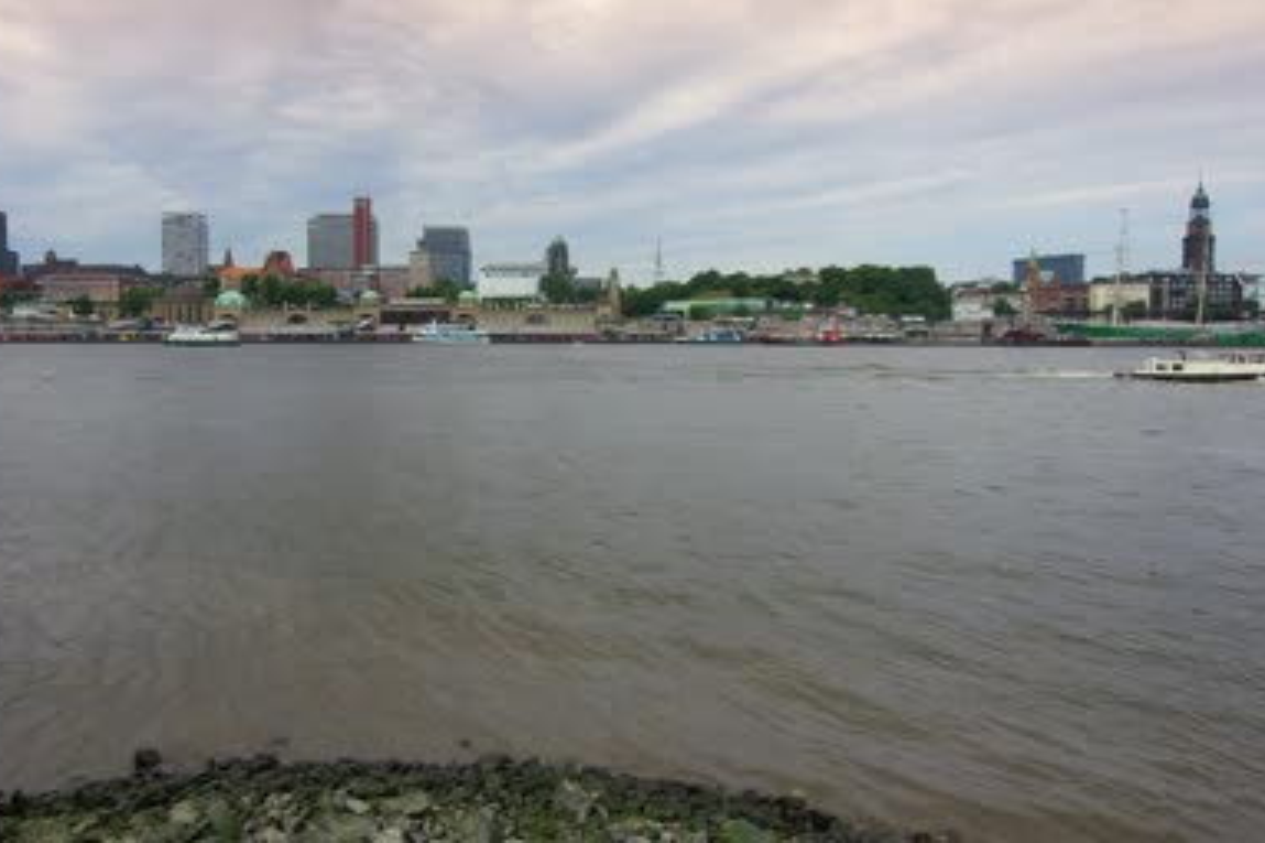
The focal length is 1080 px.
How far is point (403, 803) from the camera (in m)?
7.50
